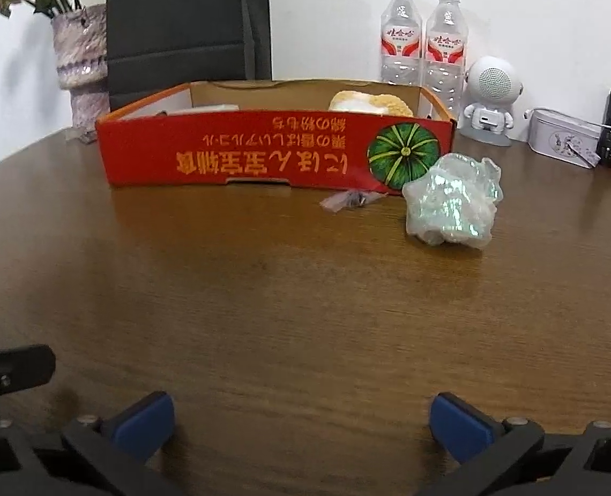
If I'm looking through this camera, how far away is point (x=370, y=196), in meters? Its depth is about 0.340 meters.
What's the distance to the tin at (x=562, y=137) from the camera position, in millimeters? Roughly 497 millimeters from the viewpoint.
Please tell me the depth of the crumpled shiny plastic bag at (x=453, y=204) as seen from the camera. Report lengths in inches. Approximately 9.4 inches.
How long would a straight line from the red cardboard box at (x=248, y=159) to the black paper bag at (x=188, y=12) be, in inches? Around 13.6 inches, point to point.
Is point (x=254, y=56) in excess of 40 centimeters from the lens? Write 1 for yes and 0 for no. 1
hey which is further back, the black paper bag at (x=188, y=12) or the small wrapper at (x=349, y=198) The black paper bag is deeper.
